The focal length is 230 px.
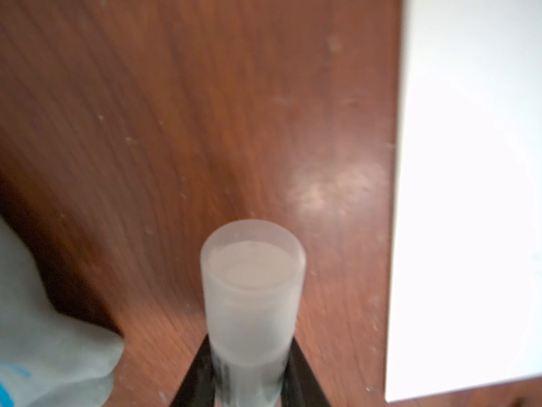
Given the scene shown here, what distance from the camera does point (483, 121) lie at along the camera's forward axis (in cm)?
7.7

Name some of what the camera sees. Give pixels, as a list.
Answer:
- white glue stick (252,282)

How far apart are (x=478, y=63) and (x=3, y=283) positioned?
0.144 m

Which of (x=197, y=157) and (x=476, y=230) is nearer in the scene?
(x=197, y=157)

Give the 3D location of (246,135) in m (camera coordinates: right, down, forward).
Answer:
(-0.008, -0.018, 0.067)

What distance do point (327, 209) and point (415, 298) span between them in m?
0.068

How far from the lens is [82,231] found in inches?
2.85

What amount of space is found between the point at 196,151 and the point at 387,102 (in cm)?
5.7

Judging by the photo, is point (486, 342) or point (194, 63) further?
point (486, 342)

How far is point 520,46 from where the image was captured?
0.068 m

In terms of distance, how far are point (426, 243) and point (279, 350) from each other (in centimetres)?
7.2

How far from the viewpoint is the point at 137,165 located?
0.216 ft

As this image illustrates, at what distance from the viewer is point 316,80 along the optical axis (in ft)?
0.210

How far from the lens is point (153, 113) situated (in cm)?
6.1

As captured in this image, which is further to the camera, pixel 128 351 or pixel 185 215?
pixel 128 351

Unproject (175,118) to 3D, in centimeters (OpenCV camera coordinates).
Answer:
(-2.7, -2.2, 6.2)

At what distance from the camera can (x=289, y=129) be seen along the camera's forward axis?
0.225ft

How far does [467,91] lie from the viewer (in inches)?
2.81
